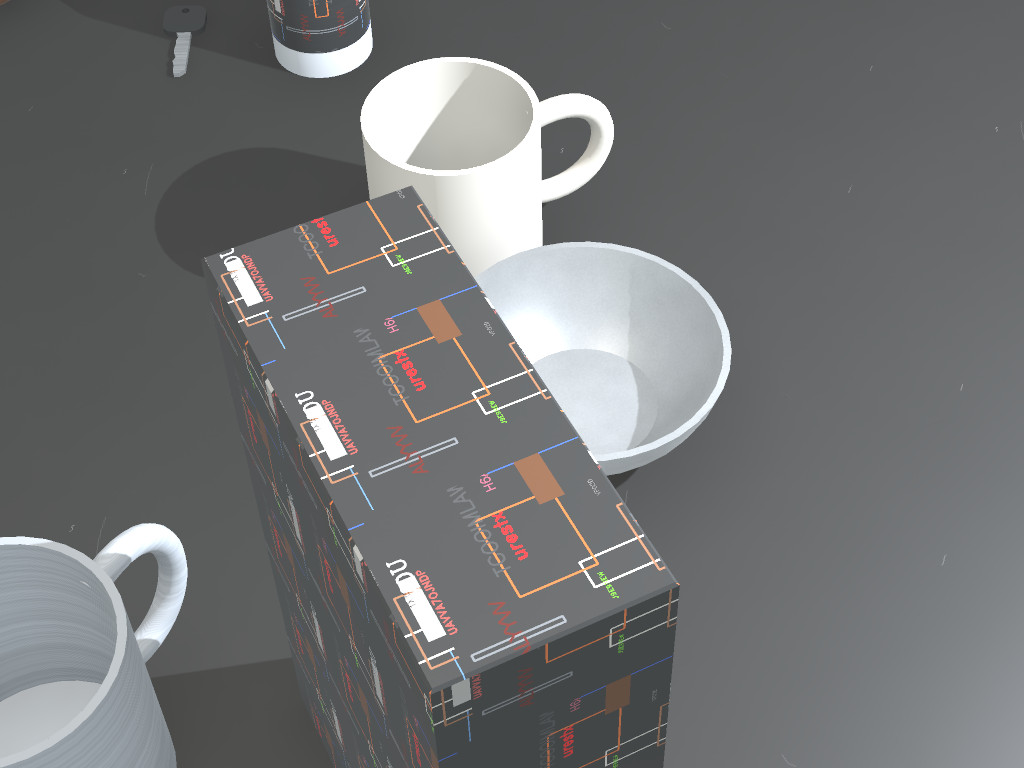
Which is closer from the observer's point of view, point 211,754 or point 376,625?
point 376,625

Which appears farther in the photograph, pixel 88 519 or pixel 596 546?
pixel 88 519

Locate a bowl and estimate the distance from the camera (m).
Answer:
(615, 343), 0.709 m

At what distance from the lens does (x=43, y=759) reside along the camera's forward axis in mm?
504

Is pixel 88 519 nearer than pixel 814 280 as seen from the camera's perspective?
Yes

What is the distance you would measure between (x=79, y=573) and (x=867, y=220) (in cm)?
38.8

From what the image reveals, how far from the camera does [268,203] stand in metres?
0.779

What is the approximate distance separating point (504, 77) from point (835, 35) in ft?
0.700

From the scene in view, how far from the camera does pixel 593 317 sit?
0.711 m

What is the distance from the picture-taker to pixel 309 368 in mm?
416

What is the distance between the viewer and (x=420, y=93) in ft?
2.395

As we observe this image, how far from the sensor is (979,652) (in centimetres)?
61.8

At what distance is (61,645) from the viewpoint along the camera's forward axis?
59.6 cm

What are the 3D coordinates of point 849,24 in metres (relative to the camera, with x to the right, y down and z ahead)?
(0.168, -0.179, 0.853)

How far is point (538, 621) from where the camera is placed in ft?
1.205

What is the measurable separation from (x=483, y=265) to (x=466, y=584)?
0.355 metres

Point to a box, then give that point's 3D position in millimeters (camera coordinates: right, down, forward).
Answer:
[434, 511], at (-18, 29, 387)

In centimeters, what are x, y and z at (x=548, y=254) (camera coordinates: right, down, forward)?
(1.5, -5.3, 70.0)

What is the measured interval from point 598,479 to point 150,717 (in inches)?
9.07
